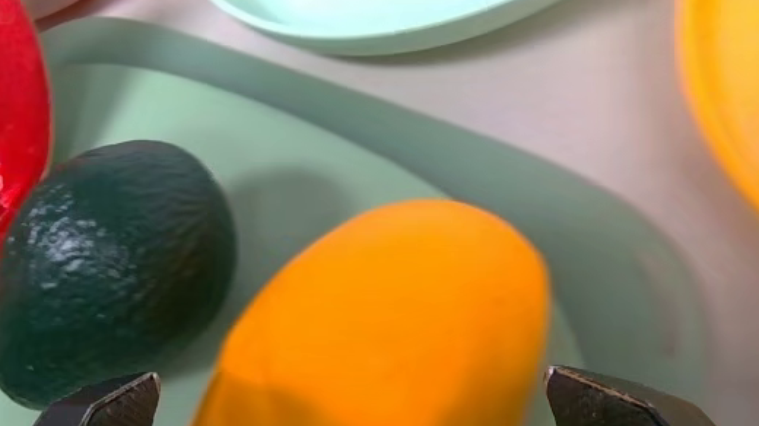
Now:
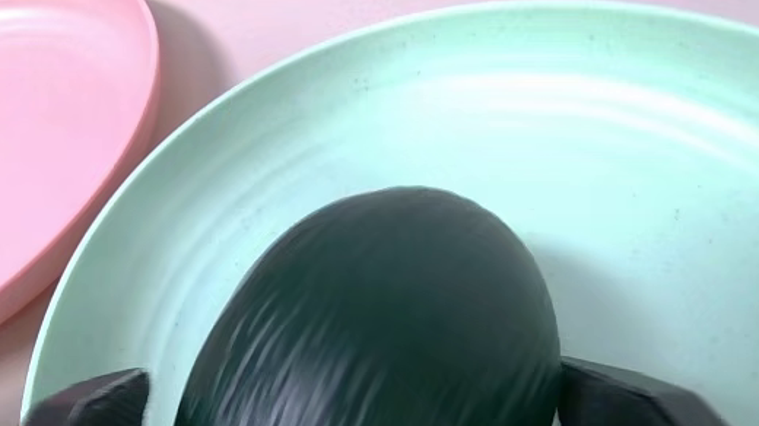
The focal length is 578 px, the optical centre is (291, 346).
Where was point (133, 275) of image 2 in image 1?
out of view
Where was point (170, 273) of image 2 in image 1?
out of view
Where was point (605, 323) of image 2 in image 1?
out of view
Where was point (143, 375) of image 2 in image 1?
on the gripper
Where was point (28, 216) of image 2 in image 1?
out of view
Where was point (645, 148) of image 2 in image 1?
out of view
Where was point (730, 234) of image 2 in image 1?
out of view
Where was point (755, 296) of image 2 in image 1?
out of view
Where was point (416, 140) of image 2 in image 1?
out of view
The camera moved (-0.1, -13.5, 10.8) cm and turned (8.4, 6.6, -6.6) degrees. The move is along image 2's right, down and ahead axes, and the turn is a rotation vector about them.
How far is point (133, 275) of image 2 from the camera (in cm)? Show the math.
Same point in image 1: out of view, so can't triangulate
Depth by eye ≈ 14.6 cm
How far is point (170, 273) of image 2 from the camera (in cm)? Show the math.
Same point in image 1: out of view, so can't triangulate
Depth by eye ≈ 15.0 cm
